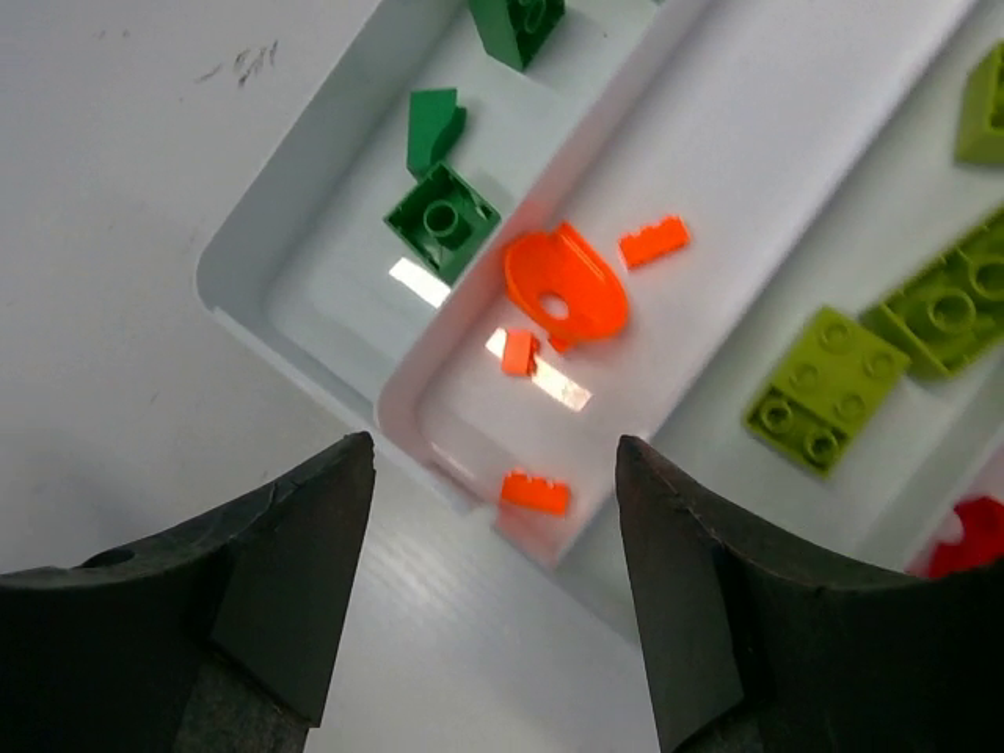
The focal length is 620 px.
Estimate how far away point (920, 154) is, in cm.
21.6
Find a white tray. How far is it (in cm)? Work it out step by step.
Pixel: (741, 141)
Opposite edges: (596, 162), (763, 286)
Size in pixels = √((763 - 596)² + (286 - 162)²) = 208 px
True size ≈ 7.8 cm
Distance from the camera = focal length × true size / size in pixels = 620 × 7.8 / 208 = 23.2 cm
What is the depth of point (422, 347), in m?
0.214
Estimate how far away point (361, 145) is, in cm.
25.3
